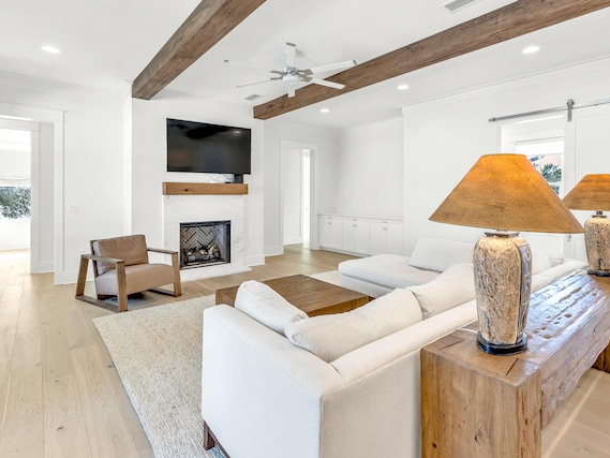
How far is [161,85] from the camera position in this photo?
4166 millimetres

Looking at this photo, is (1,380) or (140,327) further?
(140,327)

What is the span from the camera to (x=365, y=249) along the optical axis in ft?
23.0

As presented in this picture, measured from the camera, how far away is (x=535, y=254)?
2672 millimetres

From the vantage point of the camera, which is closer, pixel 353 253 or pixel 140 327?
pixel 140 327

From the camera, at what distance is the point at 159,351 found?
8.96 ft

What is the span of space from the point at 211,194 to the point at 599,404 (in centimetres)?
488

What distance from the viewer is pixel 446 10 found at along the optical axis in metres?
2.82

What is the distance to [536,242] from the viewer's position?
466 cm

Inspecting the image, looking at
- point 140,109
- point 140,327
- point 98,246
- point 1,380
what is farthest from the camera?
point 140,109

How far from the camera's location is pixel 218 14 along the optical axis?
2.55 meters

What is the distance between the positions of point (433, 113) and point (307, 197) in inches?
178

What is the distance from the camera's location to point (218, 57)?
3.86 meters

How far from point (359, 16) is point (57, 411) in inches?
137

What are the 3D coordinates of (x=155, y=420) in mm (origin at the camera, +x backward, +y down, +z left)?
(-1868, 1018, 790)

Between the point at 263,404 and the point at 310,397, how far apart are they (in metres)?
0.30

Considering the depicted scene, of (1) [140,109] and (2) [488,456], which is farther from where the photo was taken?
(1) [140,109]

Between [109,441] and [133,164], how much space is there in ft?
12.8

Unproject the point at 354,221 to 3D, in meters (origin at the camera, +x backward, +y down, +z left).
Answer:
(-7.19, -0.15, -1.01)

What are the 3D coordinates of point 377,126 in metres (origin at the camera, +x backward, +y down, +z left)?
(-7.09, -2.08, -1.48)

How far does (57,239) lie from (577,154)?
660 centimetres

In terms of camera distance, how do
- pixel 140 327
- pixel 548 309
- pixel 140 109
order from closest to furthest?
pixel 548 309, pixel 140 327, pixel 140 109

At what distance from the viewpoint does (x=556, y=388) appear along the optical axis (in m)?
1.27
